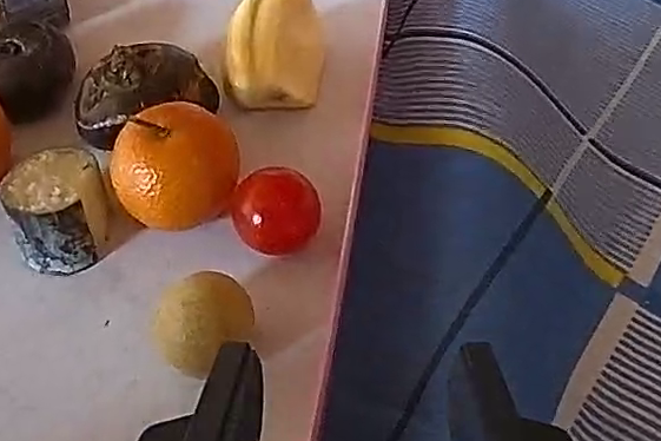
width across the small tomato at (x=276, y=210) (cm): 2.6
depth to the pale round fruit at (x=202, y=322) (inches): 7.0
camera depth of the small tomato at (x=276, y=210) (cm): 20.4
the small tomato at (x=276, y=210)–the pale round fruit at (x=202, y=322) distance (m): 0.041
